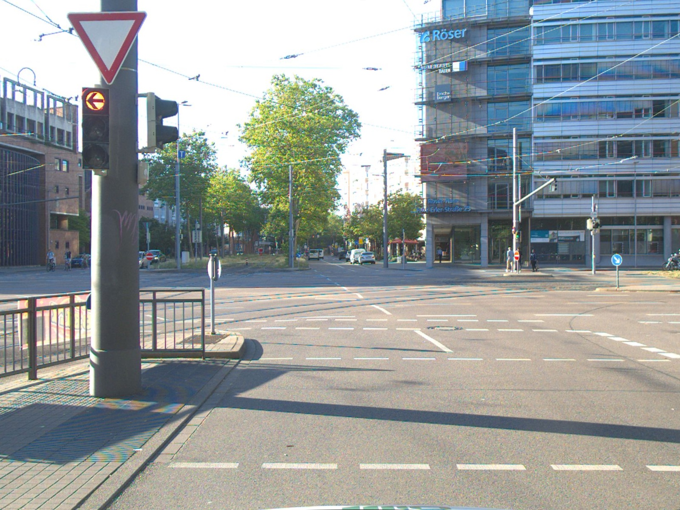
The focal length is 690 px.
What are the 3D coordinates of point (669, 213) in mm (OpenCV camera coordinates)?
(28388, -3385, 58313)

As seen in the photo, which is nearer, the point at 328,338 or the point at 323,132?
the point at 328,338

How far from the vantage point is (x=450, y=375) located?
8.59 metres

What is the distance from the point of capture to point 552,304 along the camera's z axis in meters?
19.6

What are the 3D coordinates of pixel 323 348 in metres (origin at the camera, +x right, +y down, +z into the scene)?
(-0.26, 1.44, 11.07)

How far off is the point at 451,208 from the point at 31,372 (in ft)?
183

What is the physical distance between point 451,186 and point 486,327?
49797mm

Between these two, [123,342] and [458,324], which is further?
[458,324]

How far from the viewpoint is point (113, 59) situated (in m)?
7.32

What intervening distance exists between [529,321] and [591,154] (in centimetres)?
4805

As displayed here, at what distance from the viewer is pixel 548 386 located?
800 centimetres

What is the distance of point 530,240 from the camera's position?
62.3m

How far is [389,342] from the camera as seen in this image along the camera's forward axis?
1183cm

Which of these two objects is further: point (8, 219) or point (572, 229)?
point (8, 219)

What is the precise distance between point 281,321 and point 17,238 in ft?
219

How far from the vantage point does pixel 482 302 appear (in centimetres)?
2043

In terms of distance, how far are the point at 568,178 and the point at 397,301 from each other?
42.4 m

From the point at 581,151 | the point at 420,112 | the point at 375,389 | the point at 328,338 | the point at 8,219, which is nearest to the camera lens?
the point at 375,389

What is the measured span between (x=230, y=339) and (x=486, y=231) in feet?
175

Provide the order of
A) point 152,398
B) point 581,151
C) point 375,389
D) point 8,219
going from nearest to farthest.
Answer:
point 152,398 → point 375,389 → point 581,151 → point 8,219

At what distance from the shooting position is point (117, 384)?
7.35 m

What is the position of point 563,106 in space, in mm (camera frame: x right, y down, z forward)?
(19572, -12437, 59529)

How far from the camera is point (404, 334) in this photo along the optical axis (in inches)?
514
